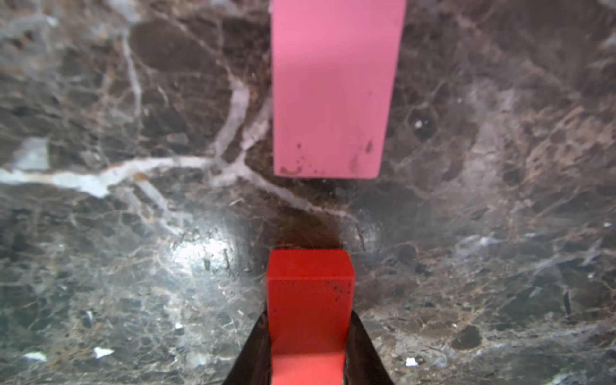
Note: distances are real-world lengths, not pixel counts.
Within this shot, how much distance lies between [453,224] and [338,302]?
2.10 inches

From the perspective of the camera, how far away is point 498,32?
6.2 centimetres

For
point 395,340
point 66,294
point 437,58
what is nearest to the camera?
point 437,58

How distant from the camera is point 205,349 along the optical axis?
3.99 inches

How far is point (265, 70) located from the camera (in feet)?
0.204

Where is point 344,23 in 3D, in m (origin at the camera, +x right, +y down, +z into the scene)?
(0.009, -0.036, 0.047)

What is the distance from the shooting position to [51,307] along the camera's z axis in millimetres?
87

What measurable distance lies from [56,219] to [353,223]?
104 millimetres

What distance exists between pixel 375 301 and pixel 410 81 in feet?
0.270

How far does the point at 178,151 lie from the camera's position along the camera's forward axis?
6.9 cm

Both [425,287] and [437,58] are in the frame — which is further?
[425,287]

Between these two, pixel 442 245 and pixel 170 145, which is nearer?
pixel 170 145

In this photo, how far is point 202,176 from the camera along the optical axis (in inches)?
2.84

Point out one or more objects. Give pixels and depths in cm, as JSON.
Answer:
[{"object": "bench", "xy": [133, 266], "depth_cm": 8.3}, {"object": "pink block", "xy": [333, 87], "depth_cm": 5.2}, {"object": "red block", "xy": [310, 276], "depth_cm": 7.2}]

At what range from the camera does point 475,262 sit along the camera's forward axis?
0.093 metres

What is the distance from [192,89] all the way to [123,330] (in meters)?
0.100

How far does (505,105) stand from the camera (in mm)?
70

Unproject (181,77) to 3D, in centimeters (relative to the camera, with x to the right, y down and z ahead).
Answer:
(-3.5, -3.2, 6.1)
